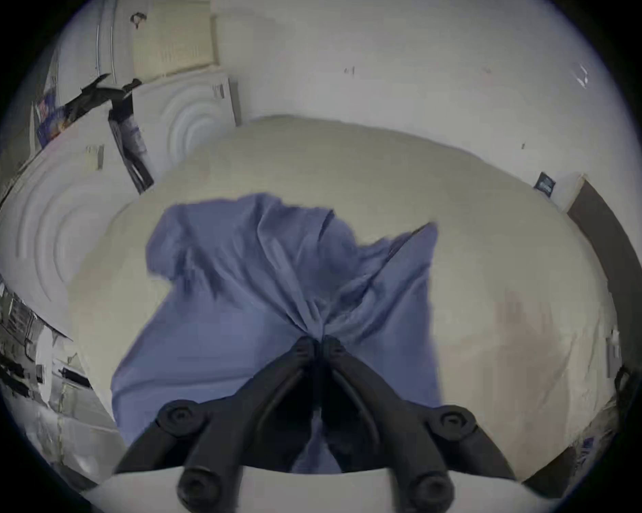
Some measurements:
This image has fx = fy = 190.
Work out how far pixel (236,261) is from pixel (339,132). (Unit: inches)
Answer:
25.5 inches
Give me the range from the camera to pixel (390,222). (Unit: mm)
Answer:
293 millimetres
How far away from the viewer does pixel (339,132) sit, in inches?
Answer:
24.9 inches
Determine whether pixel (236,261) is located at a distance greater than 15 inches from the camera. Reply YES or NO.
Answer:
NO
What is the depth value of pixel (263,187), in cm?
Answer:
35.4 centimetres
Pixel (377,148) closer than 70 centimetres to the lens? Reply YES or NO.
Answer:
YES
